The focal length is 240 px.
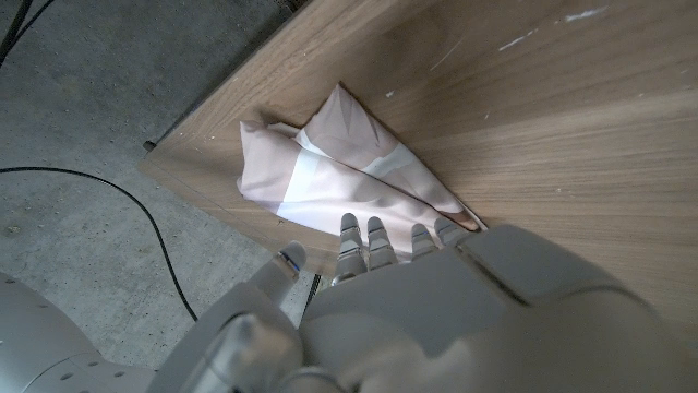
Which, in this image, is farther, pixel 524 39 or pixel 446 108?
pixel 446 108

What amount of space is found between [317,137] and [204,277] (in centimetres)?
91.6

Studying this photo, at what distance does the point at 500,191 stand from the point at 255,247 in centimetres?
99.3

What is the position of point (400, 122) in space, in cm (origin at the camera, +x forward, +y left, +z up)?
(18.4, -4.3, 5.6)

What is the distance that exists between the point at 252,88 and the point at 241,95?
0.02 m

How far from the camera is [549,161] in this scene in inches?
6.32

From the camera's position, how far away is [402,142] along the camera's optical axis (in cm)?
19.9

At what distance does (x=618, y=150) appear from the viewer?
137 millimetres

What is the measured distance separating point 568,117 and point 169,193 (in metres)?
1.01

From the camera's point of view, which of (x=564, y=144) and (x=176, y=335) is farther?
(x=176, y=335)

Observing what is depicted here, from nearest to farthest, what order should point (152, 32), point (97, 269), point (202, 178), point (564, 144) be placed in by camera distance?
point (564, 144), point (202, 178), point (97, 269), point (152, 32)

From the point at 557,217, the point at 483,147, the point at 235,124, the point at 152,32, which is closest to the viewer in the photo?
the point at 483,147

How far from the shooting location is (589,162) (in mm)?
150

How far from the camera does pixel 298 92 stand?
20.1 cm

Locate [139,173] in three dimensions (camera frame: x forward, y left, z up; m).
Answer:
(0.781, 0.659, 0.089)

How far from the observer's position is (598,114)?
127 millimetres

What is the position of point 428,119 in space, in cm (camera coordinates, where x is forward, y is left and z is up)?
(17.2, -6.0, 5.4)

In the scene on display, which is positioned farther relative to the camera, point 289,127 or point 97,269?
point 97,269

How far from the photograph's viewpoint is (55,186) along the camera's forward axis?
660 millimetres

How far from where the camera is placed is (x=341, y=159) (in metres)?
0.21

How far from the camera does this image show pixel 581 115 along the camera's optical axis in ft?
0.43

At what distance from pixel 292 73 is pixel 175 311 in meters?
0.96

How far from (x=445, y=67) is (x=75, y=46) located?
1.04m
